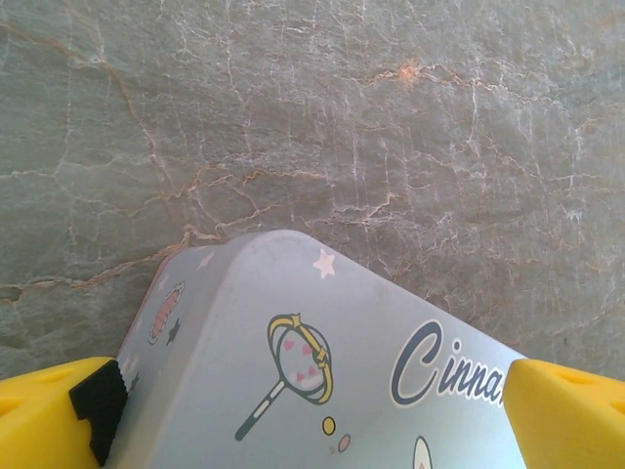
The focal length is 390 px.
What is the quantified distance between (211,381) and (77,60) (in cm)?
11.8

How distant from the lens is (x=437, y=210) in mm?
222

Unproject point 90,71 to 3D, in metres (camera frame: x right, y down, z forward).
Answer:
(-0.073, -0.055, 0.129)

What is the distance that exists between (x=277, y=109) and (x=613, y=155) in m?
0.368

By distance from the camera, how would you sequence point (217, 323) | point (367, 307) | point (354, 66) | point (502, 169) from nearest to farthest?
point (217, 323)
point (367, 307)
point (354, 66)
point (502, 169)

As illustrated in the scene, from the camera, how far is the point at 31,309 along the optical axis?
0.116 m

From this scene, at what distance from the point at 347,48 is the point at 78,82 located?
123mm

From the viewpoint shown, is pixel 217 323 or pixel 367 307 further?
pixel 367 307

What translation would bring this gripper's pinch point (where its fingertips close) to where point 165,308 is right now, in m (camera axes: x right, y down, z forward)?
(-0.038, -0.016, 0.004)

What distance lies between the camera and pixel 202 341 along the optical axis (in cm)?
7.1

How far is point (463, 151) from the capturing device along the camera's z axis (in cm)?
23.8

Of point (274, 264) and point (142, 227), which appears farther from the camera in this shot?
point (142, 227)

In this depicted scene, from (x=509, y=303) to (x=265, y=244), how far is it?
0.234 m

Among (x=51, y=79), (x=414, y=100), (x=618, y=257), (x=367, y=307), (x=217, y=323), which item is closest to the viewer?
(x=217, y=323)

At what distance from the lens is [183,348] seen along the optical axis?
0.243ft

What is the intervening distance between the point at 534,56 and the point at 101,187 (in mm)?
320

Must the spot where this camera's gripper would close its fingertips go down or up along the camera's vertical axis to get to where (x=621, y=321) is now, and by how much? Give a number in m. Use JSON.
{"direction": "down", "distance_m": 0.046}

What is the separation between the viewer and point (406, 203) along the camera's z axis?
20.8 cm

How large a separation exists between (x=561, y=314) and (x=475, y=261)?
0.116 metres

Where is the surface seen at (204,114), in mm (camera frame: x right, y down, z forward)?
(-40, -47, 149)

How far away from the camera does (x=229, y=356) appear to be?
0.073 metres

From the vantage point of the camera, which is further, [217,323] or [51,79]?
[51,79]

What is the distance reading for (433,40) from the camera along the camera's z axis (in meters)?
0.228

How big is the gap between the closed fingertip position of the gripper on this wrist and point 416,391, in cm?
2.8

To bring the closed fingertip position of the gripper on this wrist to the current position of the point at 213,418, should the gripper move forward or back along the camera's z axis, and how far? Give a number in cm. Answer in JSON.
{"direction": "back", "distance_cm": 2.2}

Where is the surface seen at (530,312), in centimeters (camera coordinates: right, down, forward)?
(15.9, 5.5, 27.1)

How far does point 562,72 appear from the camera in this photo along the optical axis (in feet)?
1.040
